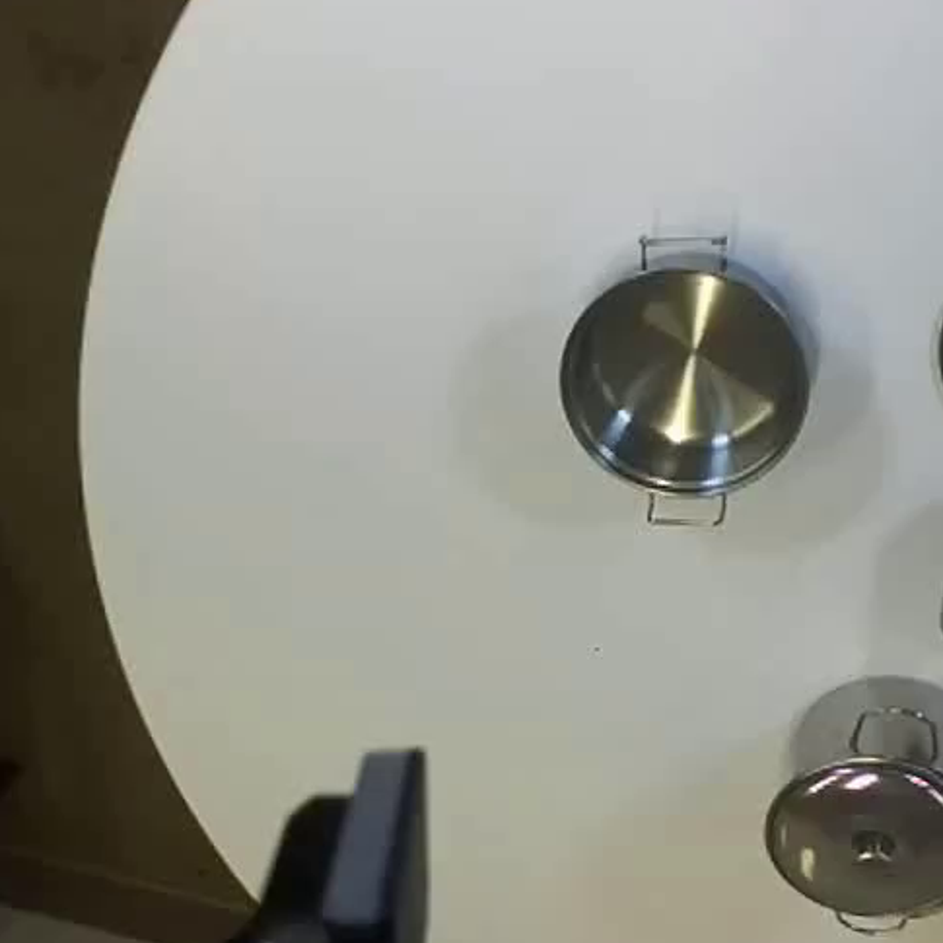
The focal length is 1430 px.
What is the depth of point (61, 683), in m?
1.893
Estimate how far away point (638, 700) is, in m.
0.713
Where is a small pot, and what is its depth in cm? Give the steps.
Position in the image: (881, 831)
Endpoints: (881, 677), (881, 932)
Size in pixels = 932 - 677 = 255 px
Physical size ≈ 11.8 cm
Distance = focal length × physical size / size in pixels = 1430 × 11.8 / 255 = 66.2 cm
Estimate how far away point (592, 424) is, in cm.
59.6
